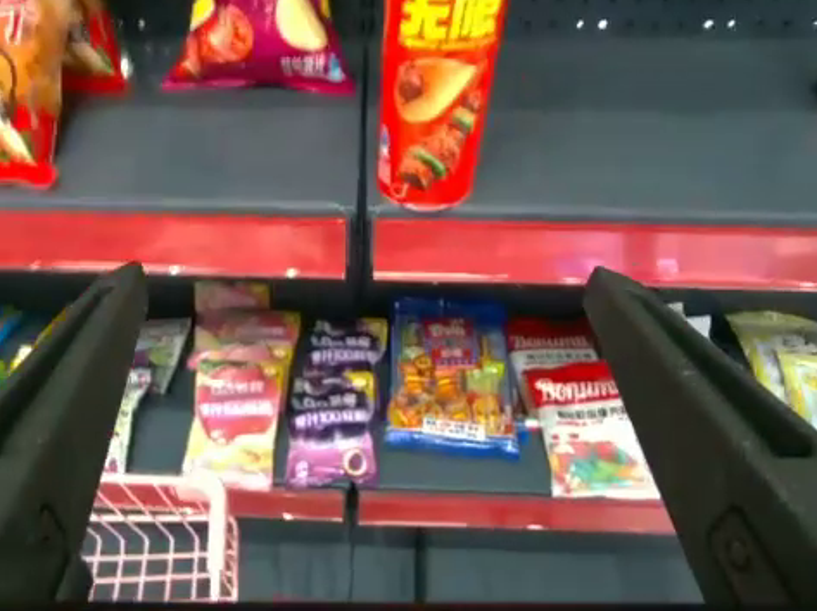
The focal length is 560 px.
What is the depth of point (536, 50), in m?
0.527
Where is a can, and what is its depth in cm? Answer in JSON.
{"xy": [444, 23], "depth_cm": 28.3}
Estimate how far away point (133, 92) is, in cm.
49.2
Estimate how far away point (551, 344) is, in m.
0.778
